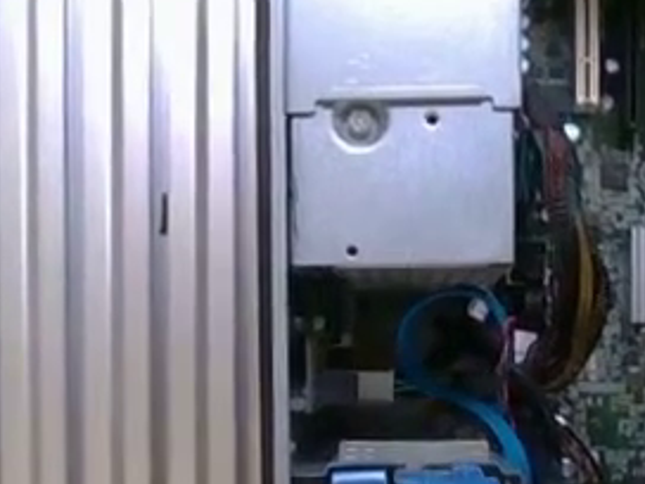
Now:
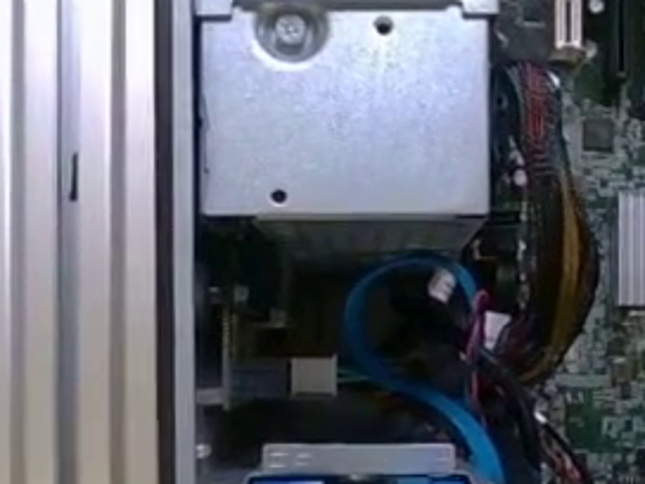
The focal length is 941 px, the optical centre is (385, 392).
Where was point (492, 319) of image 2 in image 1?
[521, 337]
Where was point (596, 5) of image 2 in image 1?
[611, 66]
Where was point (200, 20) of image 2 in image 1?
[290, 116]
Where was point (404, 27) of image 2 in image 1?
[447, 118]
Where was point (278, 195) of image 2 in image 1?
[352, 250]
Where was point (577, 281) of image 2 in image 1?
[591, 306]
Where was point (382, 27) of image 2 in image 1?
[431, 118]
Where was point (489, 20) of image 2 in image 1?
[513, 111]
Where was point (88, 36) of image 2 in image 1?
[177, 94]
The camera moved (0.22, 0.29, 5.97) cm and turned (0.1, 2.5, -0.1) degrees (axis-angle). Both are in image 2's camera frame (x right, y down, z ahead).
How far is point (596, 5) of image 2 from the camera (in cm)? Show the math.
Match in image 1: (611, 66)
Lens distortion: small
Without the rotation = (611, 66) rotated by (-0.1, -2.5, 0.1) degrees = (568, 71)
Disparity in y = 71 - 5 = 66 px
Pixels from centre = 71 - 392 = -321 px
Depth = (focal length × move down - pixels from centre × move ahead) / disparity = (941 × 0.29 - (-321) × 5.97) / 66 = (272.89 - (-1916.37)) / 66 = 2189.26 / 66 = 33.2 cm
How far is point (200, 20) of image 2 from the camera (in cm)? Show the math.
Match in image 1: (290, 116)
Lens distortion: small
Without the rotation = (290, 116) rotated by (-0.1, -2.5, 0.1) degrees = (249, 116)
Disparity in y = 116 - 20 = 96 px
Pixels from centre = 116 - 392 = -276 px
Depth = (focal length × move down - pixels from centre × move ahead) / disparity = (941 × 0.29 - (-276) × 5.97) / 96 = (272.89 - (-1647.72)) / 96 = 1920.61 / 96 = 20.0 cm
